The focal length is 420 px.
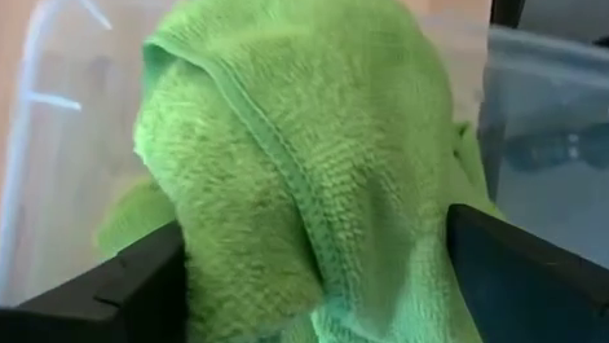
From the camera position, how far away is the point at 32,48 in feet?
0.890

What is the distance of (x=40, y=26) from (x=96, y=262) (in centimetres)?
16.2

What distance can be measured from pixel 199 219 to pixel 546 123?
0.332 metres

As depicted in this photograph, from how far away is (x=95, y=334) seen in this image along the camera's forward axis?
0.052m

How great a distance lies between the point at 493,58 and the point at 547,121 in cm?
6.8

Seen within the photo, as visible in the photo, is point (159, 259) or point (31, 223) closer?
point (159, 259)

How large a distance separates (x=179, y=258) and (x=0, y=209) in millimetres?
265

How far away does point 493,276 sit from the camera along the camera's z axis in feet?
0.284

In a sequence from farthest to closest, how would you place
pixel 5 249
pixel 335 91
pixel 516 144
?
pixel 516 144, pixel 5 249, pixel 335 91

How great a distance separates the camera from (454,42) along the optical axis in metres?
0.316

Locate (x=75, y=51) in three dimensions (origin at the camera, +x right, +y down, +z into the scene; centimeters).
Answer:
(-15.4, -8.1, 27.6)

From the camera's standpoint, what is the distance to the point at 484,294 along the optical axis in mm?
90

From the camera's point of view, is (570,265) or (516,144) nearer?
(570,265)

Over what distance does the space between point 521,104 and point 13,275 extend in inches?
15.23

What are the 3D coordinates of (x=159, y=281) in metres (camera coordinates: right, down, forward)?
(-0.024, 0.018, 0.070)

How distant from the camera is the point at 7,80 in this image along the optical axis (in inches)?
10.63

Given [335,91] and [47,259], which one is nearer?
[335,91]

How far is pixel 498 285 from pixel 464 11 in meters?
0.287

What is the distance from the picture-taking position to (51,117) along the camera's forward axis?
0.905ft

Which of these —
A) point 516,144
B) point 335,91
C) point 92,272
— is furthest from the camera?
point 516,144

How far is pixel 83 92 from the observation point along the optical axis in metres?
0.278

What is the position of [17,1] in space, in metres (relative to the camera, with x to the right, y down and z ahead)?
(-0.190, -0.112, 0.268)

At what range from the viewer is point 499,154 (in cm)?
32.5
